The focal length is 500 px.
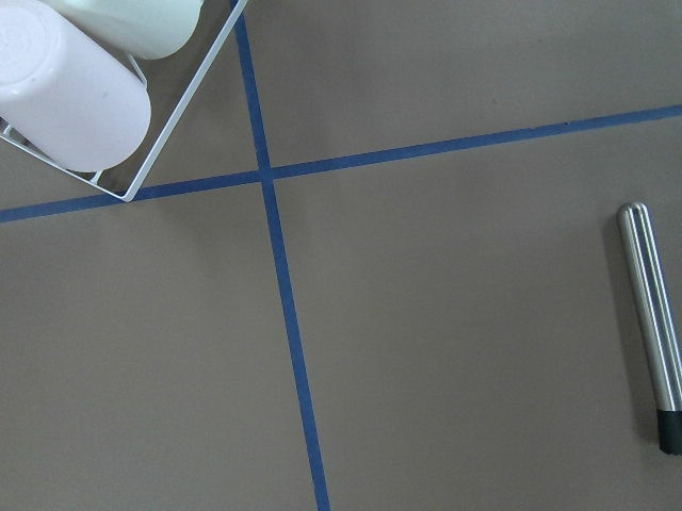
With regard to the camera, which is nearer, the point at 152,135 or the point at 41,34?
the point at 41,34

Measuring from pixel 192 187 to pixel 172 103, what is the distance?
0.234 ft

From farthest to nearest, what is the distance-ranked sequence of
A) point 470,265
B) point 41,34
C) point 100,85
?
1. point 470,265
2. point 100,85
3. point 41,34

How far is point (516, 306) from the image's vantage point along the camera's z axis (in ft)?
1.36

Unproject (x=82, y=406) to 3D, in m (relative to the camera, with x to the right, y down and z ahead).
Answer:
(-0.199, 0.114, 0.380)

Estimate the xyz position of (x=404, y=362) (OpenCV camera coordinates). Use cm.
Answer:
(5.1, 8.5, 40.4)

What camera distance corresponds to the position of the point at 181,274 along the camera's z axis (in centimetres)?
39.5

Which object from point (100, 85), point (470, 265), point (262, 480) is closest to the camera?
point (100, 85)

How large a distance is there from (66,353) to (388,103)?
32.8 centimetres

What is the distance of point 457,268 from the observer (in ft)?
1.36

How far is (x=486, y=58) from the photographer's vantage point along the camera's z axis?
432 mm

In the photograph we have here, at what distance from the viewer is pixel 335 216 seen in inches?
16.12

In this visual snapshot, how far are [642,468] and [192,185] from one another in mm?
441

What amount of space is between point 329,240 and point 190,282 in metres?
0.12

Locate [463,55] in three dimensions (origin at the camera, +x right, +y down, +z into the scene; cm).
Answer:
(10.5, -17.6, 43.0)

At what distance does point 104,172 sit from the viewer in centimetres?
39.3

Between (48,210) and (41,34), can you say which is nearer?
(41,34)

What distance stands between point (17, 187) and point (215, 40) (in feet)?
0.65

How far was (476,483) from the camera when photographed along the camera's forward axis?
15.80 inches

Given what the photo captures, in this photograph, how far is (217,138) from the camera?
0.41m

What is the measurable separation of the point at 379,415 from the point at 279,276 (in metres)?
0.14

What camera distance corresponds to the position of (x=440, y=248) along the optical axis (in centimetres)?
41.5

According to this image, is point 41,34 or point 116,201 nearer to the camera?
point 41,34
